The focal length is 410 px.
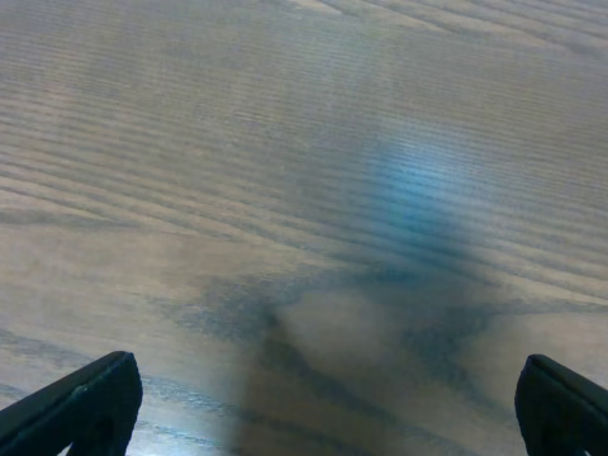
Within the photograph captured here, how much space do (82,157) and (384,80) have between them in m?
0.184

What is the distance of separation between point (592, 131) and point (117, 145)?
283 millimetres

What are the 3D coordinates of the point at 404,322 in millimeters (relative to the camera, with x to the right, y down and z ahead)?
(48, 45, 194)

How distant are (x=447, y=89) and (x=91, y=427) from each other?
253 mm

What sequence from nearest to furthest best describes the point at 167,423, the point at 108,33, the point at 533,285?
the point at 167,423 < the point at 533,285 < the point at 108,33

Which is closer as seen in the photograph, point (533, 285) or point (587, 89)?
point (533, 285)

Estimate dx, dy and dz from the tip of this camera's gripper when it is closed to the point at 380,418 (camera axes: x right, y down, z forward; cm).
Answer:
(3.0, 4.9, 8.2)

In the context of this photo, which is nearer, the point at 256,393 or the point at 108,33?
the point at 256,393

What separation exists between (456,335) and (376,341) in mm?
38

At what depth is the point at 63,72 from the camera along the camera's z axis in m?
0.259

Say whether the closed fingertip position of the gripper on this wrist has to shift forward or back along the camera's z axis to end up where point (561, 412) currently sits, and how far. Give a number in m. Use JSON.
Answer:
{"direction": "back", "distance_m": 0.020}

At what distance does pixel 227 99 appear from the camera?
9.88 inches

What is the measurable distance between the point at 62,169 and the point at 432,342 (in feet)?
0.703

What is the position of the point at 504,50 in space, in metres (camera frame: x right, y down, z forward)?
(0.137, -0.121, 0.272)

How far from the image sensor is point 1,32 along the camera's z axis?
0.897 feet

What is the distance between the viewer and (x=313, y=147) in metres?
0.236

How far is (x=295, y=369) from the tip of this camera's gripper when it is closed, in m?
0.096

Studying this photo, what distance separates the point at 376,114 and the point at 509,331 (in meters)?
0.141

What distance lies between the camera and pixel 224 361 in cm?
18.7

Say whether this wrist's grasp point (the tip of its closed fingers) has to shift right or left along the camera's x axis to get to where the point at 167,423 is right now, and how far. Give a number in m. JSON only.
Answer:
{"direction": "left", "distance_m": 0.062}

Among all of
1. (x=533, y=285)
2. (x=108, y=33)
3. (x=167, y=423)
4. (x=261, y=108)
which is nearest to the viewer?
(x=167, y=423)

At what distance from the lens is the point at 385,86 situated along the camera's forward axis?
0.842 feet

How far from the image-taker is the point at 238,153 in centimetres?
23.5

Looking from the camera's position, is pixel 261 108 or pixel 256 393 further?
pixel 261 108

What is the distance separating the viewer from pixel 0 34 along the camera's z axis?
10.71 inches

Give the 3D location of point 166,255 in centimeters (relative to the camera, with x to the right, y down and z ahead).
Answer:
(-6.8, 1.4, 20.9)

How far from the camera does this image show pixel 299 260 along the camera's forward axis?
208 millimetres
